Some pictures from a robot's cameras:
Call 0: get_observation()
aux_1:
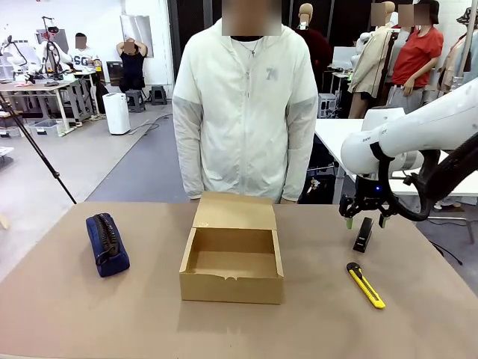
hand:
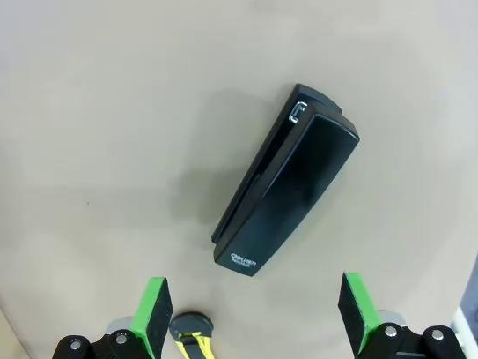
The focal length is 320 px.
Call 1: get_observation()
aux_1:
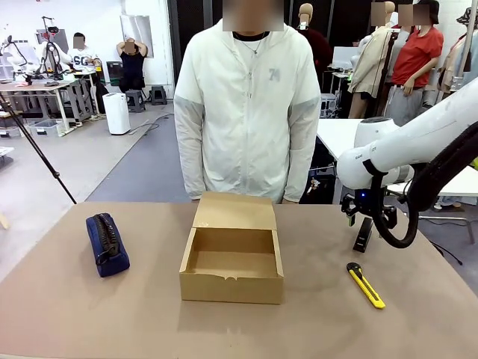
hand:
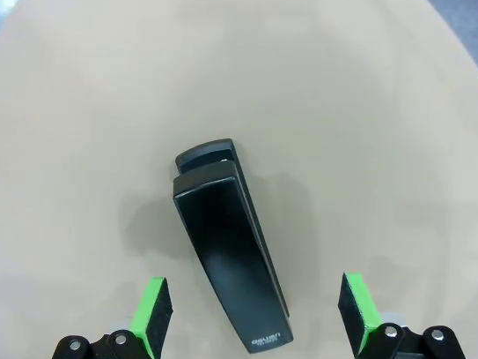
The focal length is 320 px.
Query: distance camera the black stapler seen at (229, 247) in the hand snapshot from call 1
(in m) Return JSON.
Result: {"result_m": 0.135}
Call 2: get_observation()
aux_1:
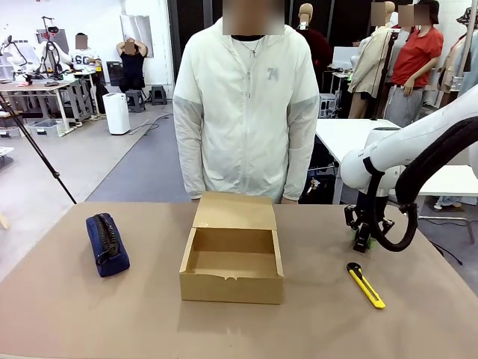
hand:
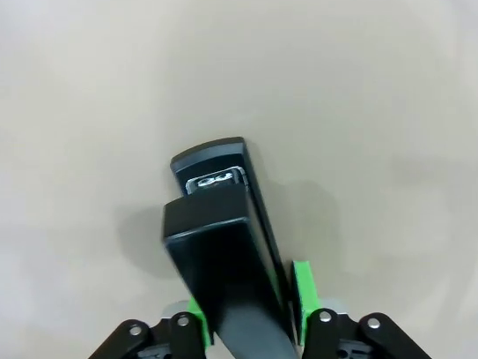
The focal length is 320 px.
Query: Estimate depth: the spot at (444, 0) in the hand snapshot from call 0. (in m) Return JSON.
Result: {"result_m": 0.163}
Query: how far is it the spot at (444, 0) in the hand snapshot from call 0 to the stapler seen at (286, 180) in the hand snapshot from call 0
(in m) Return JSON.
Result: {"result_m": 0.171}
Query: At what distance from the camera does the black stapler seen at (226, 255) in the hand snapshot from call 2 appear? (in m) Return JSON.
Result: {"result_m": 0.094}
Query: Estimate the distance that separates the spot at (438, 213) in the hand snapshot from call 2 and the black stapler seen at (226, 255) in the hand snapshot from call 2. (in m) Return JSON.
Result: {"result_m": 0.120}
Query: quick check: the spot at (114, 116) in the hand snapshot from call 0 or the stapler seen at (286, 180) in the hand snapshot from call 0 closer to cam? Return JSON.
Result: {"result": "stapler seen at (286, 180) in the hand snapshot from call 0"}
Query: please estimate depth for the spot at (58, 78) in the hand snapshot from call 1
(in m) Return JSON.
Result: {"result_m": 0.160}
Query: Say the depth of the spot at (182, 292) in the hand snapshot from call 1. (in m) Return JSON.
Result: {"result_m": 0.191}
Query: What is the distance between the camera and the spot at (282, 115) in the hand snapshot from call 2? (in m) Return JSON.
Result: {"result_m": 0.128}
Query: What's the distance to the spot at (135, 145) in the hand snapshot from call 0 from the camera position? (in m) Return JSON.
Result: {"result_m": 0.196}
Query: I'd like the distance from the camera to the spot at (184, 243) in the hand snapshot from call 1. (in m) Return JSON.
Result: {"result_m": 0.184}
